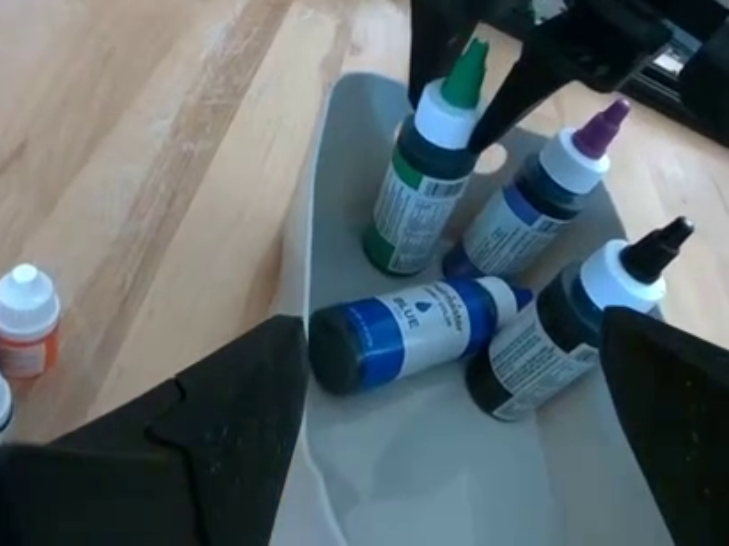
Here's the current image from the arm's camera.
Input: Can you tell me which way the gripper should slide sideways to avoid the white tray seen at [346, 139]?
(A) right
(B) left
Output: A
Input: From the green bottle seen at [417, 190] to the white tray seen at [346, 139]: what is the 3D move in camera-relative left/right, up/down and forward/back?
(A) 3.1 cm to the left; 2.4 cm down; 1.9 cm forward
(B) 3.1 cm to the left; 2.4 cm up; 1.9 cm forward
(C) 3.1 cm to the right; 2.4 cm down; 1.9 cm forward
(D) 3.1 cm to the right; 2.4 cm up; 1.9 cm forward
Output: B
